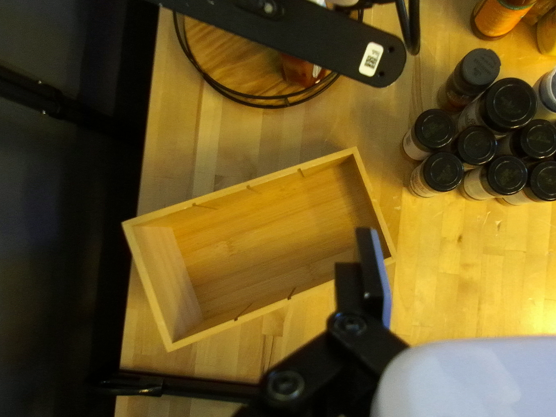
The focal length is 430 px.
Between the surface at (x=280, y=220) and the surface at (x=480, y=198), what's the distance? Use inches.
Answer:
approx 10.0 in
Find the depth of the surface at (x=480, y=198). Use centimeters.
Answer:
Roughly 50.4 cm from the viewpoint.
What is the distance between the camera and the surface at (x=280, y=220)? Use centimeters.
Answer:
Estimated at 57.4 cm.
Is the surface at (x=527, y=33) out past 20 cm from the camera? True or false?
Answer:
true
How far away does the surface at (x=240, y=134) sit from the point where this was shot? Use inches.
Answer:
I'd estimate 23.5 in.
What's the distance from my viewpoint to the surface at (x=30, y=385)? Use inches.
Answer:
Maybe 25.4 in.
